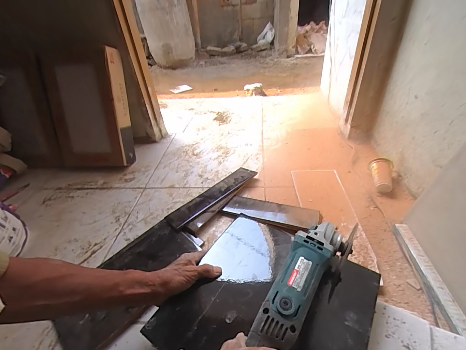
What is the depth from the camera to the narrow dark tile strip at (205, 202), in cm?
70.9
